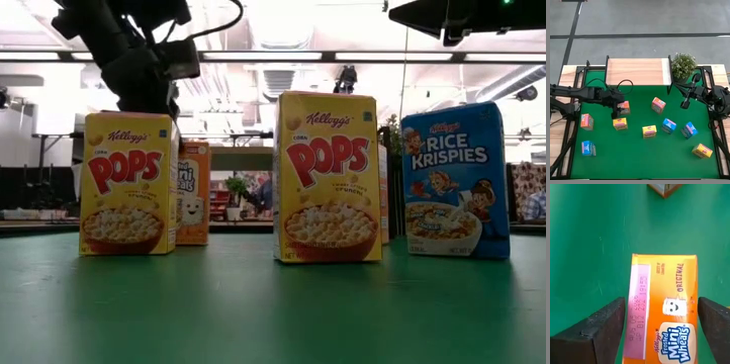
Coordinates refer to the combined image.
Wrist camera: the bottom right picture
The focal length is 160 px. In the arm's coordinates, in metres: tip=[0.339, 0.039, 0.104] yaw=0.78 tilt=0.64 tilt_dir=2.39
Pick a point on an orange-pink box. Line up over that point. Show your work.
Orange-pink box: at (664, 311)
Going straight down, the gripper lands at: (662, 303)
Error right in the picture ≈ 0.000 m
Error up in the picture ≈ -0.006 m
Picture right, in the arm's axes = (cos(yaw), sin(yaw)) = (cos(0.78), sin(0.78)) = (0.711, 0.703)
Picture up, in the arm's axes = (-sin(yaw), cos(yaw)) = (-0.703, 0.711)
Move = error right × picture right + error up × picture up = 0.000 × (0.711, 0.703) + (-0.006) × (-0.703, 0.711) = (0.004, -0.004) m
New position = tip + move = (0.339, 0.039) + (0.004, -0.004) = (0.343, 0.035) m
Distance to move = √(0.004² + (-0.004)²) = 0.006 m
Lined up before moving (within 0.02 m)? 0.006 < 0.02, so yes
